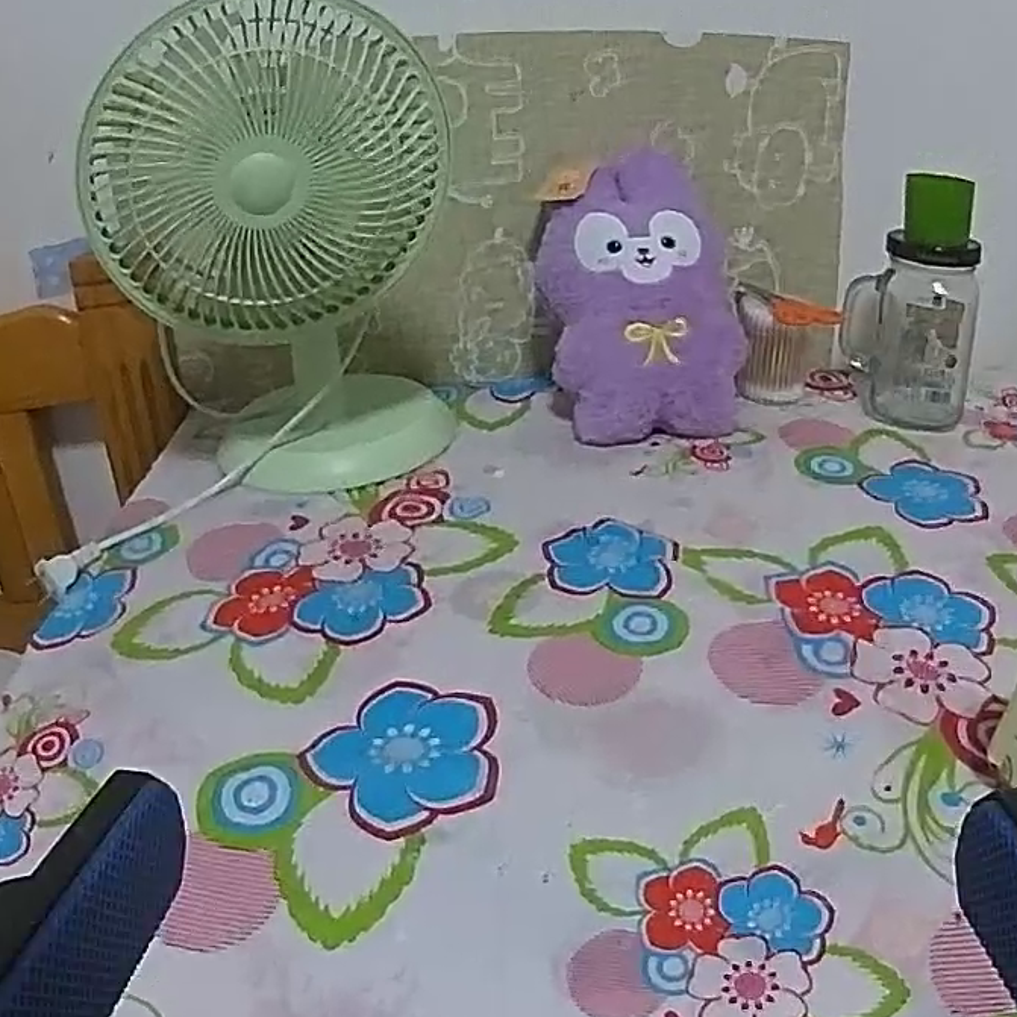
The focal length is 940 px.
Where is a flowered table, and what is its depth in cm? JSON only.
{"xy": [555, 667], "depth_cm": 43.4}
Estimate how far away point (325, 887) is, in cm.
31.9
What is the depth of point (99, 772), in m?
0.365
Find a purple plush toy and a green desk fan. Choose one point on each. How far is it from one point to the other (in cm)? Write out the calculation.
Purple plush toy: at (644, 302), depth ≈ 62.9 cm
Green desk fan: at (275, 211), depth ≈ 46.9 cm
Offset across the image ≈ 21.2 cm
Depth offset = 62.9 - 46.9 = 16.0 cm
Straight-line distance = √(offset across the image² + depth offset²) = √(21.2² + 16.0²) = 26.6 cm
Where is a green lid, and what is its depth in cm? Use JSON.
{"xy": [937, 208], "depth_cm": 59.7}
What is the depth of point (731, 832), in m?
0.339
